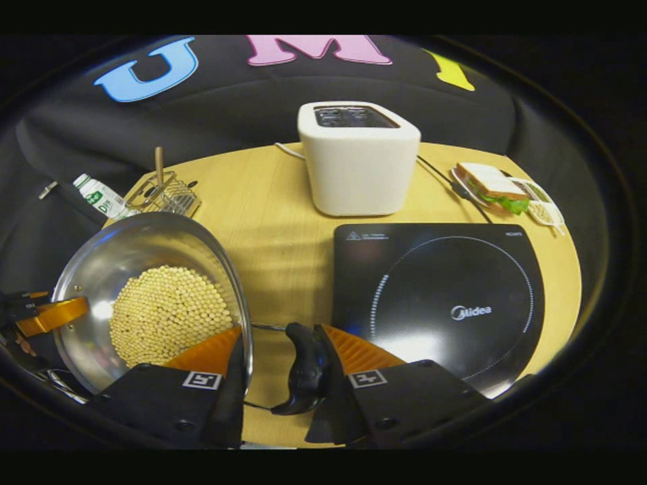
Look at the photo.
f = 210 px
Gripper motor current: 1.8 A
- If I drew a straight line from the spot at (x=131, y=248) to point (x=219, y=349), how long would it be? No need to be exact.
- 18 cm
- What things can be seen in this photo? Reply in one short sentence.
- There is a metal bowl of pale round beans, a white appliance, a black cooktop, a sandwich, a wire basket, a bottle and colourful letters.
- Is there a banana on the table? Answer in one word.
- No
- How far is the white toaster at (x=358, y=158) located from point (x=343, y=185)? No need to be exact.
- 5 cm
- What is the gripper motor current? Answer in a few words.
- 1.8 A
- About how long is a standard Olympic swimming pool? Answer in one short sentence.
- An Olympic swimming pool is 50 metres long.
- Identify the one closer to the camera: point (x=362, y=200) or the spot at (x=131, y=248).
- The spot at (x=131, y=248)
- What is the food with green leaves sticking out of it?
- A sandwich
